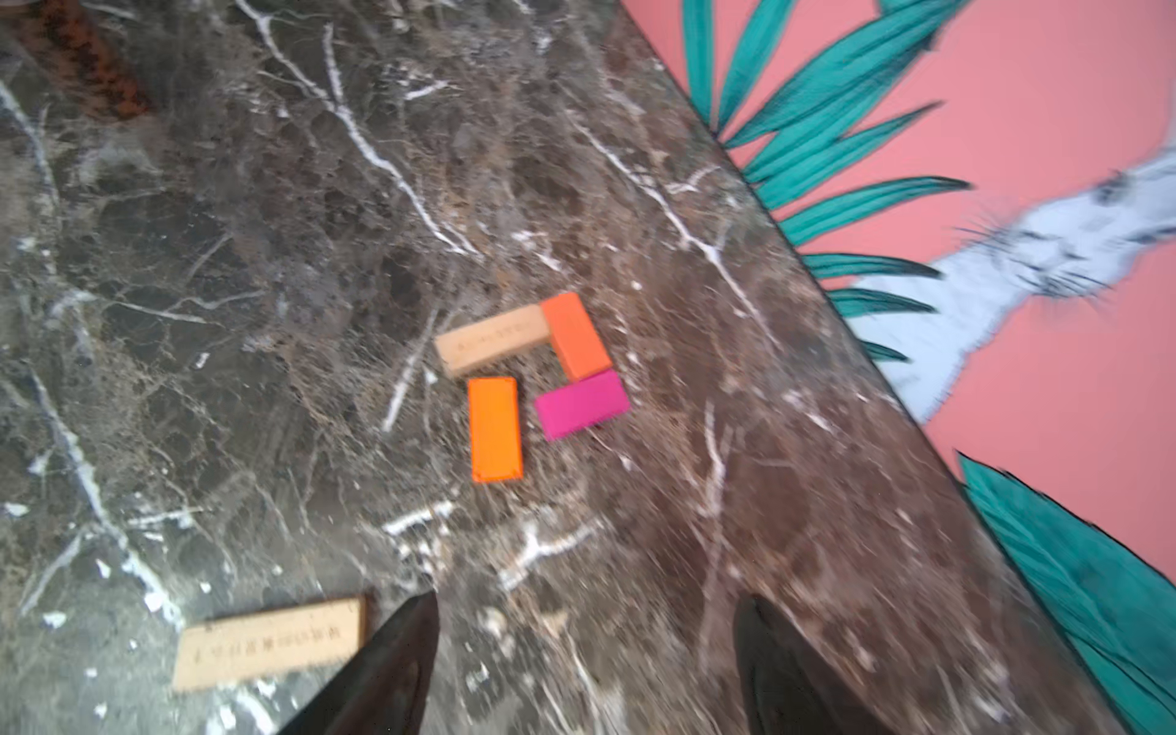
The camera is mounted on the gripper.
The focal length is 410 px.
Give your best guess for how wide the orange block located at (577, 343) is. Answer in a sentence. For the orange block located at (577, 343), the width is 0.032 meters.
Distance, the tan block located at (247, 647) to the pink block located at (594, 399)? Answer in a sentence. The actual distance between the tan block located at (247, 647) and the pink block located at (594, 399) is close to 0.214 meters.
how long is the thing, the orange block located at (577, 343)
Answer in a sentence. A ruler laid along the orange block located at (577, 343) would read about 0.059 meters.
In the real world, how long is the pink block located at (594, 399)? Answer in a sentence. The length of the pink block located at (594, 399) is about 0.062 meters.
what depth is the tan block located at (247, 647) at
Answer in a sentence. The tan block located at (247, 647) appears at a camera distance of 0.194 meters.
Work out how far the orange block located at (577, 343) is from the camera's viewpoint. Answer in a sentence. The depth at the orange block located at (577, 343) is 0.290 meters.
